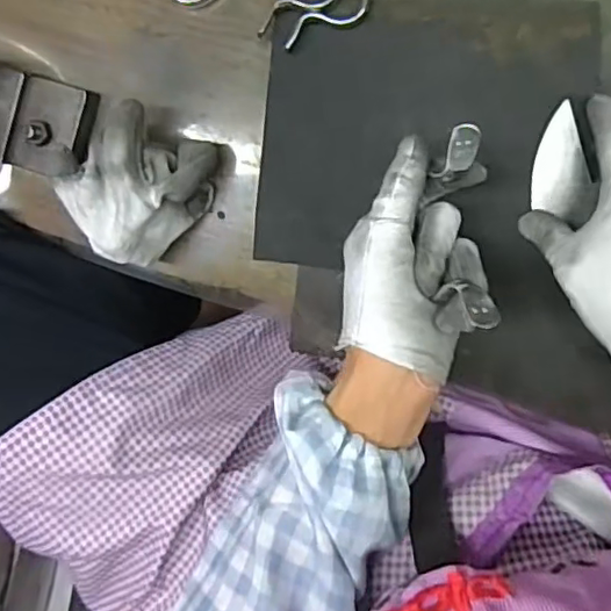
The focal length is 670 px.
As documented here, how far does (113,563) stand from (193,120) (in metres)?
0.29

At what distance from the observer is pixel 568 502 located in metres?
0.39

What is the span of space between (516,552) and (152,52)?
1.227 ft

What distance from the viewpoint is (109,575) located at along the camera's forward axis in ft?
1.51

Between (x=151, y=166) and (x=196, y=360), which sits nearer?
(x=151, y=166)

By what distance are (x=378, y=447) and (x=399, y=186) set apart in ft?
0.43

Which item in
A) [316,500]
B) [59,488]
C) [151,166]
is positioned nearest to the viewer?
[316,500]

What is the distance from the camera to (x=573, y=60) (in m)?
0.39

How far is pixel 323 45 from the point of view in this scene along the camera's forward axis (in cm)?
40.4

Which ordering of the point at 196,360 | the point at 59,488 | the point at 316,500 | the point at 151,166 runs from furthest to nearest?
the point at 196,360 → the point at 59,488 → the point at 151,166 → the point at 316,500

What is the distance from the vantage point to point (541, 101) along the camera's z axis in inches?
15.24

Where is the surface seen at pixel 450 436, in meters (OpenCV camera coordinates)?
(0.089, 0.077, 0.425)

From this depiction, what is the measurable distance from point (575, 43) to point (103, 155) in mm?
296

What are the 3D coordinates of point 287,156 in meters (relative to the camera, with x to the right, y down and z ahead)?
(-0.012, -0.098, 0.428)

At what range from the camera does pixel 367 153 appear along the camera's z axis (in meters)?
0.42

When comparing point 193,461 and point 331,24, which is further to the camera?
point 193,461

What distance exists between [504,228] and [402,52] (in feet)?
0.42

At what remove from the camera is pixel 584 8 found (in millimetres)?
392

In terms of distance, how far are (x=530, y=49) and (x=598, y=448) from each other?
0.838 feet

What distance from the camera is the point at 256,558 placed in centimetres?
35.2

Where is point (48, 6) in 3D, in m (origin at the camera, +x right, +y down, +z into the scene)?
(-0.180, -0.208, 0.445)

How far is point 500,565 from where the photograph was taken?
1.211ft
